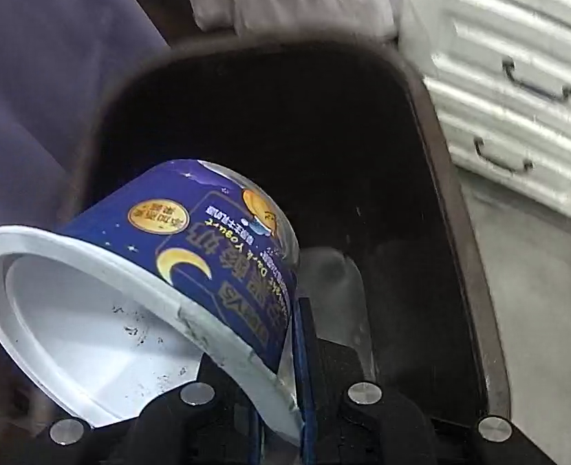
**Compute the depth of the dark trash bin at (455,208) in camera coordinates. No need to be exact.**
Approx. 192 mm.

**Is pixel (403,192) or is pixel (416,153) the farther one from the camera?**
Pixel (403,192).

**Camera distance of pixel (521,302)? No need to be exact.**
Approx. 684 mm.

**Camera-wise, pixel (47,112) or pixel (18,352), which is closer?**
Pixel (18,352).

**Estimate how far from the lens pixel (0,20) is. No need to be exact.**
Approx. 181 mm.

**please estimate depth for pixel (42,306)
No need to be exact.**
Approx. 110 mm.

